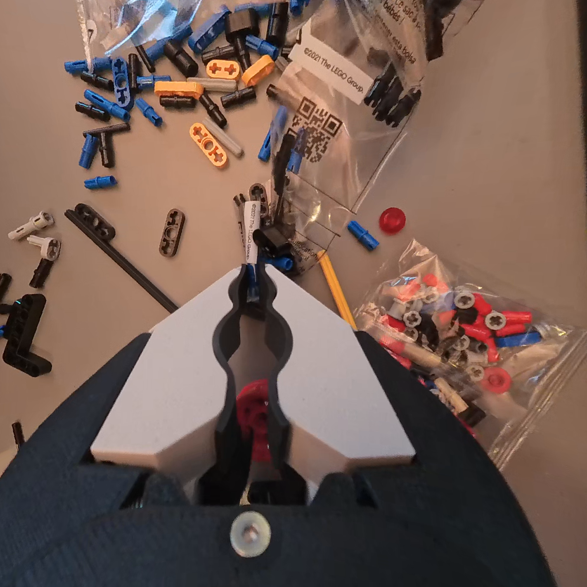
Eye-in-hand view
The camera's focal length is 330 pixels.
(1) distance from the spot at (40, 338) to the spot at (54, 421)? Give it in meters. Round it.
Solution: About 0.13 metres apart.
(2) How far off is the spot at (146, 232) from the spot at (526, 31)? Give it in meters. Round it.
Solution: It comes to 0.18 metres.
(3) Guess how far the spot at (526, 31) is from the lens. Give it in meters. Round it.
Solution: 0.15 metres, roughly.
(4) What's the depth to the spot at (146, 232)? Give it in meters. Round it.
Solution: 0.16 metres from the camera.
(5) Which of the spot at (235, 147) and the spot at (193, 327) is the camera farther from?
Solution: The spot at (235, 147) is farther.
(6) the spot at (54, 421) vs the spot at (40, 338), which is further away
Solution: My answer is the spot at (40, 338).
(7) Need depth of the spot at (72, 39) from the camera. Give it in meters. Round it.
Solution: The camera is 0.16 metres from the spot at (72, 39).
